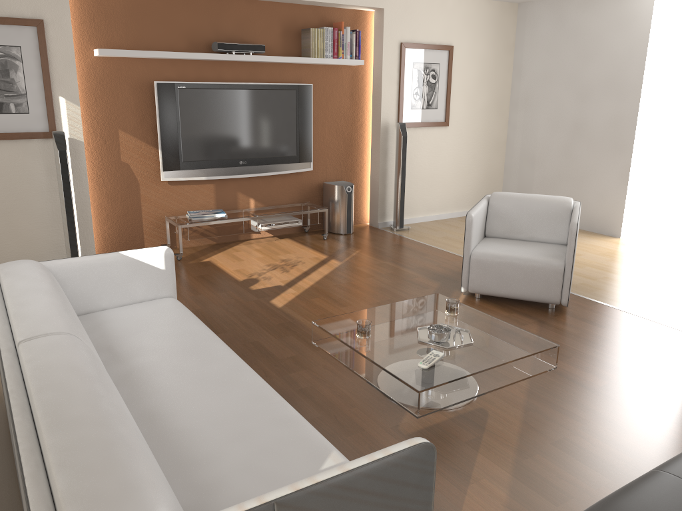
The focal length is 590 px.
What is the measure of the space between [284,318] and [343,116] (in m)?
3.09

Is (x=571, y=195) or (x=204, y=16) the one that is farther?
(x=571, y=195)

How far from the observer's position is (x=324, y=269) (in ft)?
16.8

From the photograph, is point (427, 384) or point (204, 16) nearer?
point (427, 384)

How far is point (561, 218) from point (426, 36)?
290 cm

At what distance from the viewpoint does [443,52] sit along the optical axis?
6583mm

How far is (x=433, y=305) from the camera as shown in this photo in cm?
344

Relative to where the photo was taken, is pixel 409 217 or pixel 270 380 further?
pixel 409 217

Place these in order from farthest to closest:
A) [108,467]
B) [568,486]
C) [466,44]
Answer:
[466,44] > [568,486] > [108,467]

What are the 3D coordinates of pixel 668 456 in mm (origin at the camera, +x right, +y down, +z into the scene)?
(1410, 868, 2544)

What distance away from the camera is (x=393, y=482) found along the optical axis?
57.0 inches

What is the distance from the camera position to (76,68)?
4901 millimetres

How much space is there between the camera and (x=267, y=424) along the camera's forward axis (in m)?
2.05

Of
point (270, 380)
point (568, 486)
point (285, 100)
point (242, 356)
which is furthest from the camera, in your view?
point (285, 100)

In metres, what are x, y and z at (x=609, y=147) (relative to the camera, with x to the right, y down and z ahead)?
(2.86, -1.15, 6.29)

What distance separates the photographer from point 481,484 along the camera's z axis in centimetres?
235

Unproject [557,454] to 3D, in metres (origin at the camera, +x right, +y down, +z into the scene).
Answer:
(0.94, 0.86, 2.55)

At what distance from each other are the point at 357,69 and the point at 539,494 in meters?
5.03

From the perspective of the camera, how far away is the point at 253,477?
70.2 inches

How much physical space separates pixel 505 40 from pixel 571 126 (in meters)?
1.34

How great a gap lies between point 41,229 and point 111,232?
0.66 meters

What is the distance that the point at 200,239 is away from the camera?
19.2ft

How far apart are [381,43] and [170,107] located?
2.31m
